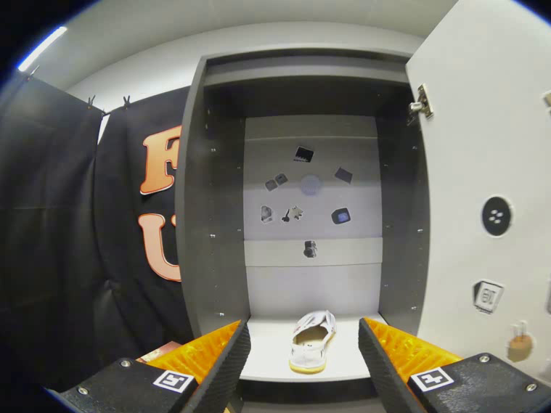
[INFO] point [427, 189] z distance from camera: 11.2 inches
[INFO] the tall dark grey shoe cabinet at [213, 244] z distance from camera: 14.5 inches
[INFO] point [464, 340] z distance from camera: 5.8 inches
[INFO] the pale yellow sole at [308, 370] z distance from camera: 11.3 inches
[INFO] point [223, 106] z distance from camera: 16.0 inches
